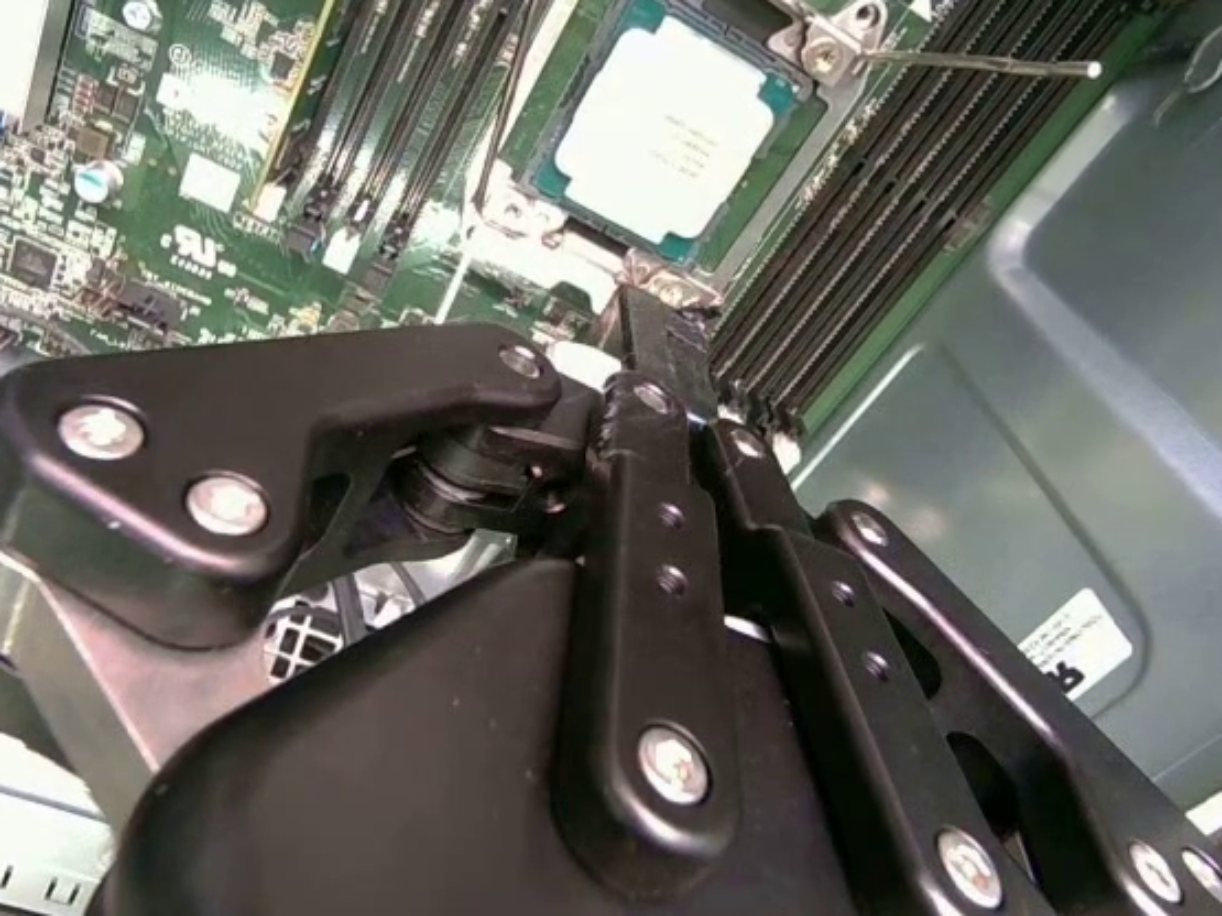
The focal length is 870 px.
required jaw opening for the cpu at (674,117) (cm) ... 4
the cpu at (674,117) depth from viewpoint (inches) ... 8
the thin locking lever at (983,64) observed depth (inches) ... 6
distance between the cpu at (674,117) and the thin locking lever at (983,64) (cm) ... 7
